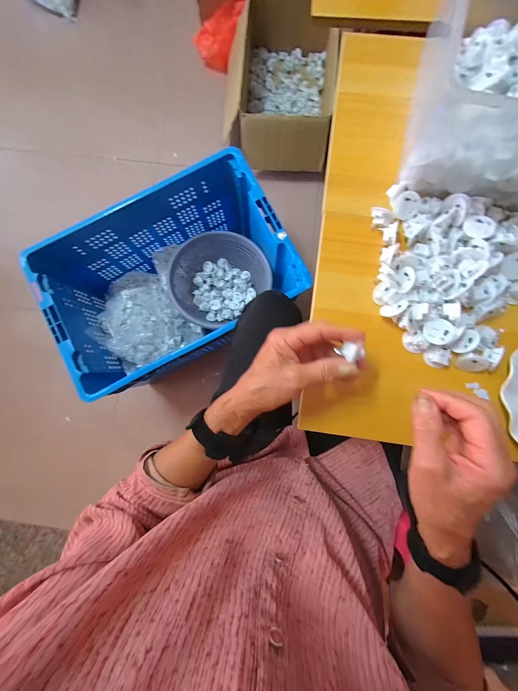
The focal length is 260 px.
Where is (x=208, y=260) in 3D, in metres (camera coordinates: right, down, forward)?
(-0.163, -0.272, 0.840)

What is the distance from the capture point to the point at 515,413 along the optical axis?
32.0 cm

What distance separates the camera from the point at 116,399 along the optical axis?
90.6 centimetres

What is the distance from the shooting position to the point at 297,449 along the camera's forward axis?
1.495 ft

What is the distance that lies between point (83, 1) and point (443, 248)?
175.5cm

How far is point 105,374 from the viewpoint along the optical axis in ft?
2.12

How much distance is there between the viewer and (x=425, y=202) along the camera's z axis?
0.35 meters

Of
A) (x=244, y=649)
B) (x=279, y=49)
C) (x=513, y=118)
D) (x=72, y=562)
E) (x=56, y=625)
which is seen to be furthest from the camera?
(x=279, y=49)

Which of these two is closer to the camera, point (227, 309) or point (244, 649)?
point (244, 649)

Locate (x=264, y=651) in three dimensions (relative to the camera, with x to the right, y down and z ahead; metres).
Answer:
(0.004, 0.210, 0.179)

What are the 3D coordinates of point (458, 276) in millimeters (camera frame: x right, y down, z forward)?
(246, -85, 321)

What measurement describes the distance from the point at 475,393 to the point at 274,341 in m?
0.28

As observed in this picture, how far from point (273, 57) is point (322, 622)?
60.66 inches

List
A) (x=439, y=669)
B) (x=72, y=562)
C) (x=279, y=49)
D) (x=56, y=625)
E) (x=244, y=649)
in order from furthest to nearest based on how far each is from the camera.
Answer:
(x=279, y=49), (x=439, y=669), (x=72, y=562), (x=244, y=649), (x=56, y=625)

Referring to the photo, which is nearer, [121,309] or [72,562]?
[72,562]

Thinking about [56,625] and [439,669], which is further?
[439,669]

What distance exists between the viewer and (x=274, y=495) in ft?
1.14

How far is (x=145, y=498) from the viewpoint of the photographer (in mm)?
292

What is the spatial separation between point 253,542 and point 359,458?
0.809 ft

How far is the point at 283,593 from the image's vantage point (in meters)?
0.24

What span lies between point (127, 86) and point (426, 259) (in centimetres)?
173.6

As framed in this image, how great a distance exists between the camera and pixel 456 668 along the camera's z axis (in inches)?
9.74

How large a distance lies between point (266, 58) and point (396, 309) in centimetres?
124.2
